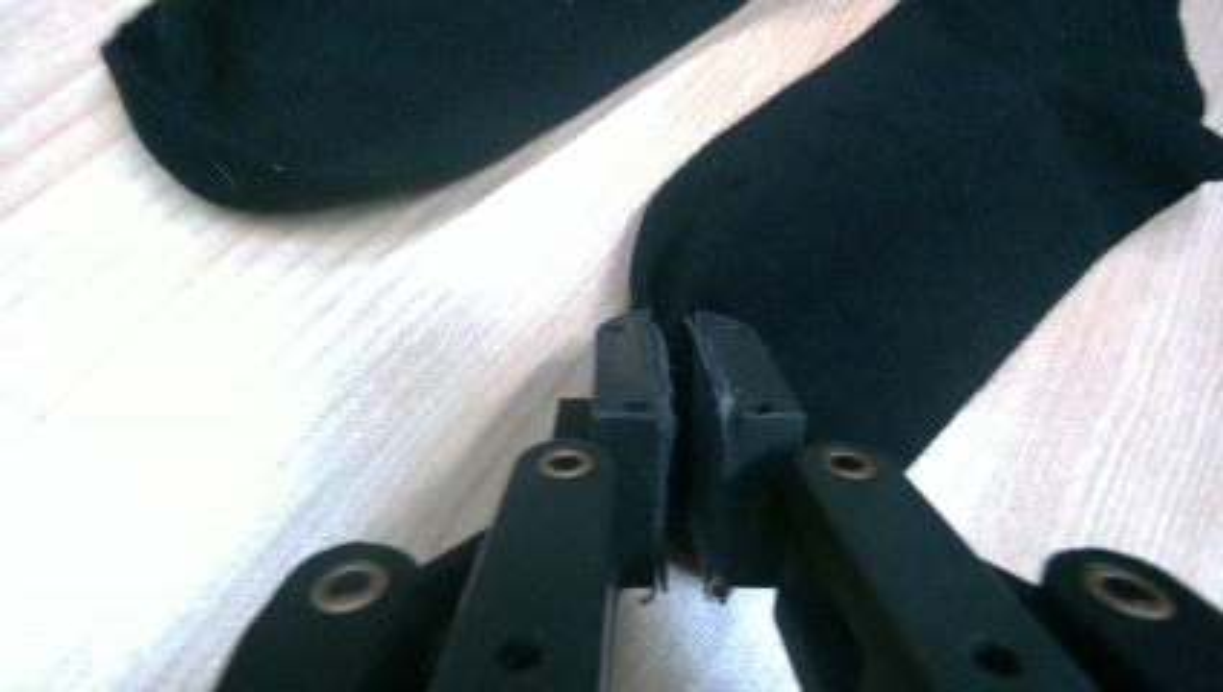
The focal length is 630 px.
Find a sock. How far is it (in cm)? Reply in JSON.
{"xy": [892, 214], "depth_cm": 12.4}
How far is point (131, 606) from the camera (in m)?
0.088
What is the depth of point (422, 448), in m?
0.103
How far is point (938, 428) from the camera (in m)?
0.117
